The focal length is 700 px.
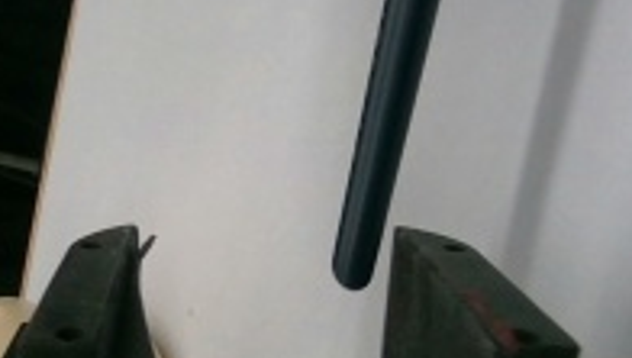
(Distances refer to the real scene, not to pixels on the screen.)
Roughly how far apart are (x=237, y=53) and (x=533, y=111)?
122 mm

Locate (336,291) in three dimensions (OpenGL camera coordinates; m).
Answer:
(0.005, -0.027, -0.166)

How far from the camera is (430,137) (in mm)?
155

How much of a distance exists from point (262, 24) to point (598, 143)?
0.412 ft

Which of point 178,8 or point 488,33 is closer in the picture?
point 488,33

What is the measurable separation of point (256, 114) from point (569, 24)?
10.3 cm

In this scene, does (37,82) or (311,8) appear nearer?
(311,8)

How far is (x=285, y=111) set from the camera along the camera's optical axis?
0.20 m

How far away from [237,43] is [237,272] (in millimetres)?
79

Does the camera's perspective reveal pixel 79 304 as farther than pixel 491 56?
No

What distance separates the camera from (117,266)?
9.2 centimetres

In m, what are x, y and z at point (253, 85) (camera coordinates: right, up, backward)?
(-0.020, 0.029, -0.221)

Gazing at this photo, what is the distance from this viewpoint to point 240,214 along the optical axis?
210 millimetres

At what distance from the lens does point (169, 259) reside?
0.24m

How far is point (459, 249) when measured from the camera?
0.321ft

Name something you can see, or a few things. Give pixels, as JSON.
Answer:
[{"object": "pencil", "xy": [398, 59]}]

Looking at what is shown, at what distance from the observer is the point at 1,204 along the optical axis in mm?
1542

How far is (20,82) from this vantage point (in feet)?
5.33
